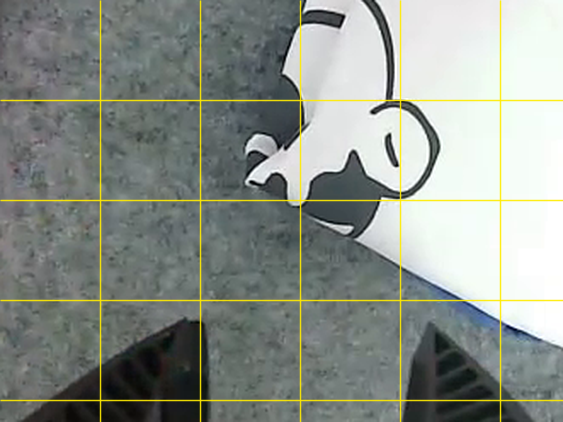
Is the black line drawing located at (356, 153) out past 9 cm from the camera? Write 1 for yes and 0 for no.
1
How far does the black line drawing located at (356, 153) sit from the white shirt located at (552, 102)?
Roughly 6.1 cm.
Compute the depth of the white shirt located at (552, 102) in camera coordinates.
Close to 23.0 cm.
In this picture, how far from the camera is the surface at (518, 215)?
I'd say 23.1 cm.
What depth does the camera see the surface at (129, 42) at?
Maybe 24.8 cm.
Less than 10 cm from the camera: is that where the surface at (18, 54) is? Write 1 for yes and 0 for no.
0
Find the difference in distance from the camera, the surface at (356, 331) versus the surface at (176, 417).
Around 16.0 cm deeper.
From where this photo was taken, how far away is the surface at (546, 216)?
Estimated at 23.3 cm.
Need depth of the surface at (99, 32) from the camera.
Depth: 24.6 cm.
